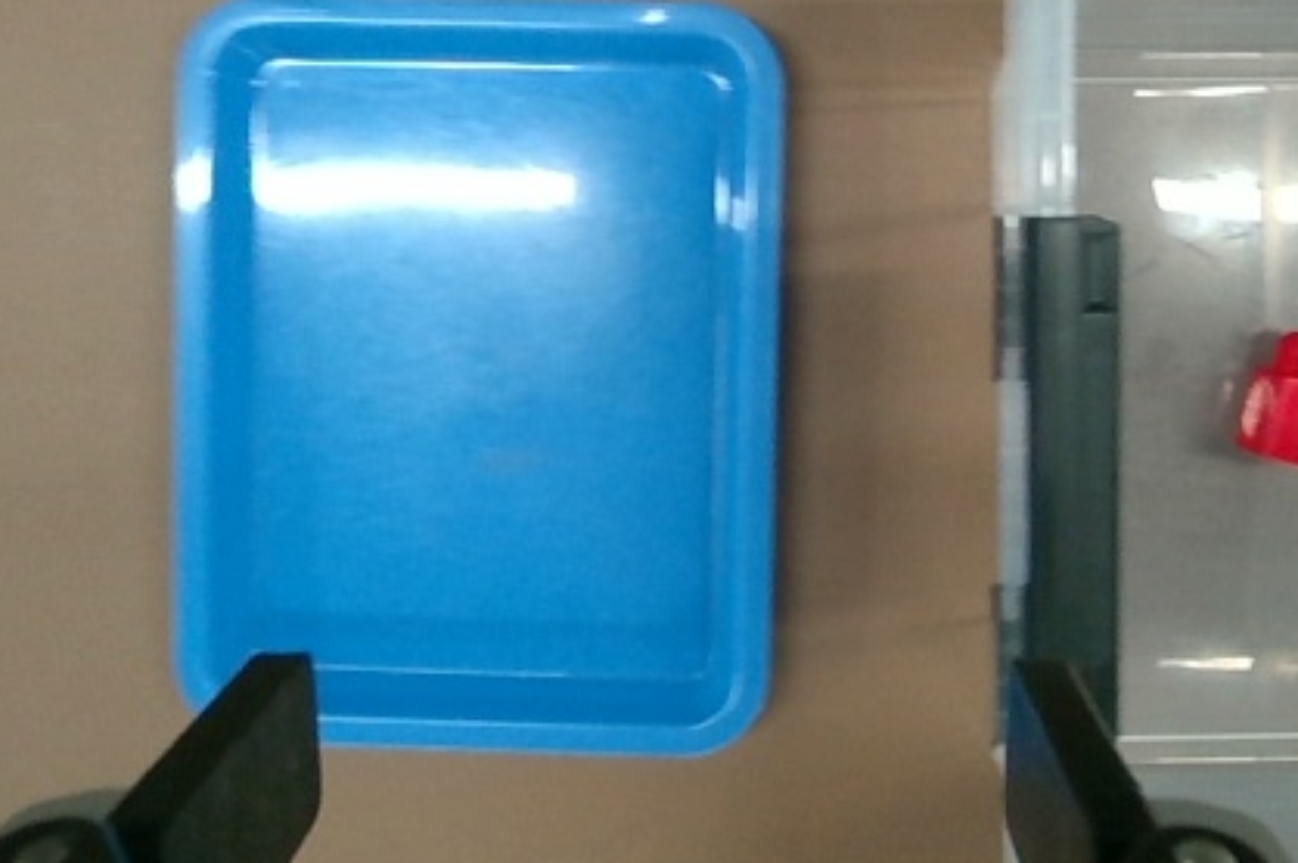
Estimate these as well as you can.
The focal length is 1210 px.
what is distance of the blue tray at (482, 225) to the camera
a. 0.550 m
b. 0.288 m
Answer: a
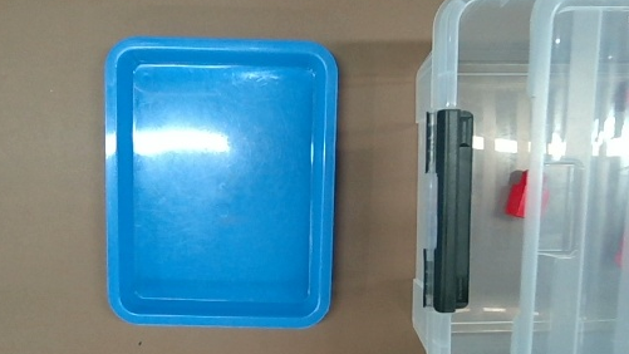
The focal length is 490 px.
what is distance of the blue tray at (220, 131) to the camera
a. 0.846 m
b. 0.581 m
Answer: b
